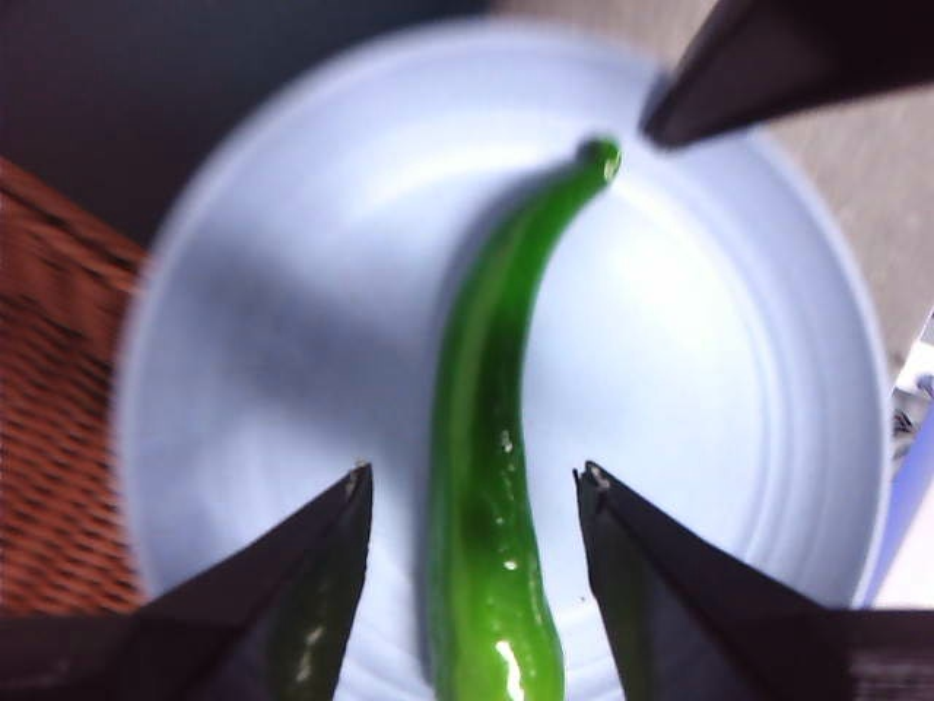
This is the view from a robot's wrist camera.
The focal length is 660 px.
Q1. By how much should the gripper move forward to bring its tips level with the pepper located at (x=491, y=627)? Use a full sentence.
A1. The approach-axis offset between the TCP and the pepper located at (x=491, y=627) is 3.8 cm.

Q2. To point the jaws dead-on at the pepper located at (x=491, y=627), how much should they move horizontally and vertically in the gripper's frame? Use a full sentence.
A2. The in-plane displacement from the gripper axis to the pepper located at (x=491, y=627) amounts to 0.4 cm right and 7.1 cm down.

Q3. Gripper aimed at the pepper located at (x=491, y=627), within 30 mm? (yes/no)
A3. no

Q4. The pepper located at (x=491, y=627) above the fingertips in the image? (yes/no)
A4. No.

